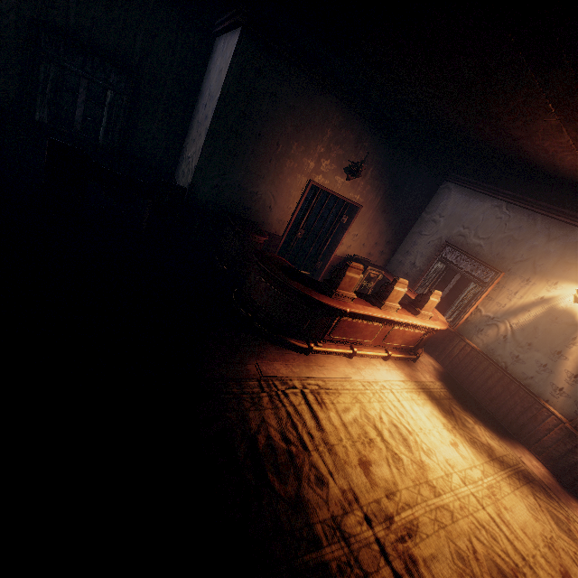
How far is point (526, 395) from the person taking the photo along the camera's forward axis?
5480mm

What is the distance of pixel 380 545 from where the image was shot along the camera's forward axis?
8.38 feet

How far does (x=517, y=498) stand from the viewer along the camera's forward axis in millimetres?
3959

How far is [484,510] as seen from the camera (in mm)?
3486

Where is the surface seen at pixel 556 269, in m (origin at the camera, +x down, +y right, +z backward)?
(-0.37, 5.09, -5.49)

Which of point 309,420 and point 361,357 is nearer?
point 309,420

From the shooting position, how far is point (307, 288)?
4.30 meters

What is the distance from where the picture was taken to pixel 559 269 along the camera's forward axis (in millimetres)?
5461

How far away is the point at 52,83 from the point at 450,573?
8.97m

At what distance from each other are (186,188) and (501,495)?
6610 mm

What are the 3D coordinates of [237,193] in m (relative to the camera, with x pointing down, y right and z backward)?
(-1.90, -1.02, -5.77)

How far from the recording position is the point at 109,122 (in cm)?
588

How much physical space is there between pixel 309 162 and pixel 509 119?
3.44 metres

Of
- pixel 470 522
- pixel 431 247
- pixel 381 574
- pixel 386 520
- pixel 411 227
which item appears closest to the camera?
pixel 381 574

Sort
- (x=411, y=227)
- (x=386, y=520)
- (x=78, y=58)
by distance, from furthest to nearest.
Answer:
(x=411, y=227) > (x=78, y=58) > (x=386, y=520)

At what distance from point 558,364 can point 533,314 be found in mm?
966

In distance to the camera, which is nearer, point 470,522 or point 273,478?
point 273,478

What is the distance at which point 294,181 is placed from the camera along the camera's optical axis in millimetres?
6090

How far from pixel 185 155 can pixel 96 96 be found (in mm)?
10046

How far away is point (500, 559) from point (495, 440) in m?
2.48

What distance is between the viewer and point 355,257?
7.66 meters

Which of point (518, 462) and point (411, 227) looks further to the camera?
point (411, 227)

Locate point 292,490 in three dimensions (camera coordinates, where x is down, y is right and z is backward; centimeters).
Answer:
(181, 3, -260)
